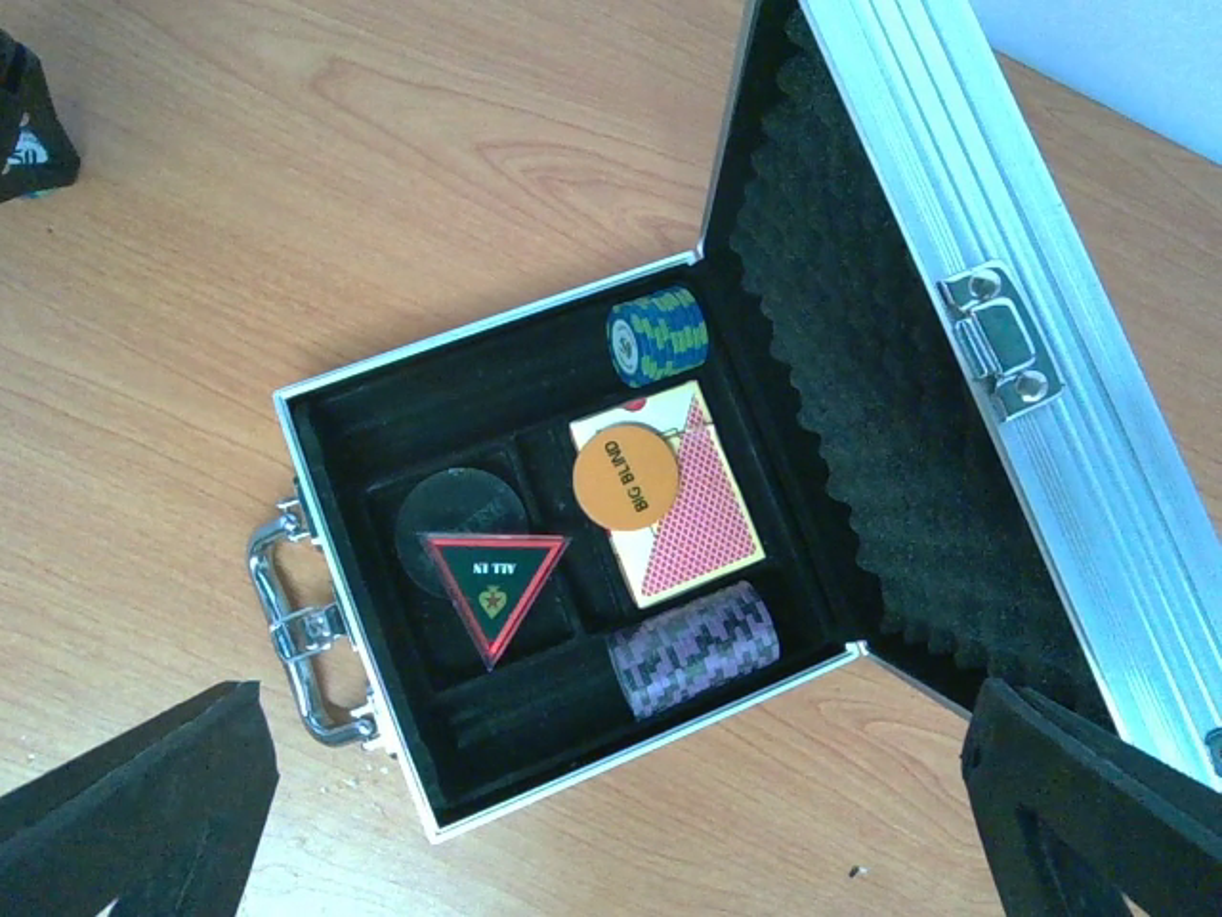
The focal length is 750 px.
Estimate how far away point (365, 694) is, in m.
0.339
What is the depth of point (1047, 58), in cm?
43.2
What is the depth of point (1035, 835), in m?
0.081
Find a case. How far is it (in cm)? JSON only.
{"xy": [965, 482], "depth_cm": 20.5}
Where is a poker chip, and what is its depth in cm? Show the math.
Pixel: (655, 333)
Opposite edges: (611, 351), (704, 320)
Size in pixels = √((704 − 611)² + (351 − 320)²) = 98 px
Actual size ≈ 4.8 cm
Distance = focal length × actual size ÷ size in pixels = 750 × 4.8 ÷ 98 = 36.7 cm
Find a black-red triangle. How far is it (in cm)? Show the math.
Pixel: (493, 574)
Opposite edges: (491, 667), (494, 535)
Size in pixels = √((494 − 491)² + (667 − 535)²) = 132 px
Actual size ≈ 5.9 cm
Distance = focal length × actual size ÷ size in pixels = 750 × 5.9 ÷ 132 = 33.5 cm
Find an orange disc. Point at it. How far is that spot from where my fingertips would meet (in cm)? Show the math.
Where the fingertips would meet: pixel (620, 722), depth ≈ 9.5 cm
Orange disc: pixel (625, 472), depth ≈ 34.4 cm
Ahead = object depth − fingertip depth = 34.4 − 9.5 = 24.9 cm
Right of the fingertips ≈ 0.5 cm
Down from the fingertips ≈ -2.7 cm
Straight-line distance = √(ahead² + right² + down²) = √(24.9² + 0.5² + (-2.7)²) = 25.1 cm
